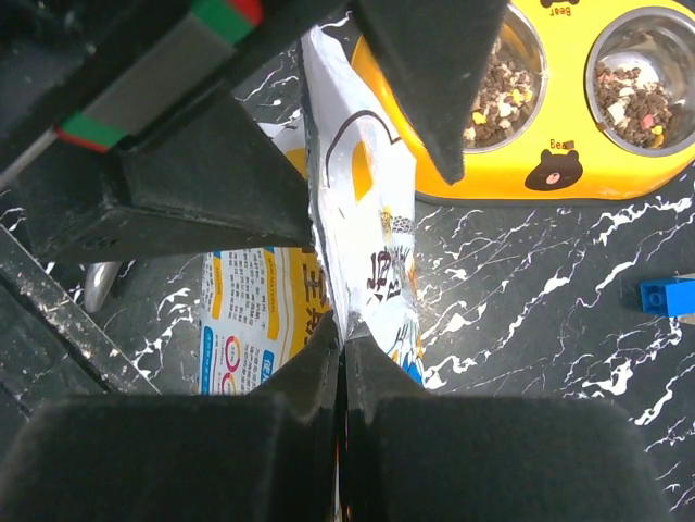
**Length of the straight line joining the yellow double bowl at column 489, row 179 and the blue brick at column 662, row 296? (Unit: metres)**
0.213 m

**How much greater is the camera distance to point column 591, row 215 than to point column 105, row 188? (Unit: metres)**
0.359 m

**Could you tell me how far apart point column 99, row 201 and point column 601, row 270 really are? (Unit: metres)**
0.471 m

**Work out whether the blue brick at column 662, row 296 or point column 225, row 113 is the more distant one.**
the blue brick at column 662, row 296

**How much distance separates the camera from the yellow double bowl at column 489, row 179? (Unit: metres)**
0.385 m

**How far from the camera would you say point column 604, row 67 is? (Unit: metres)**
0.392 m

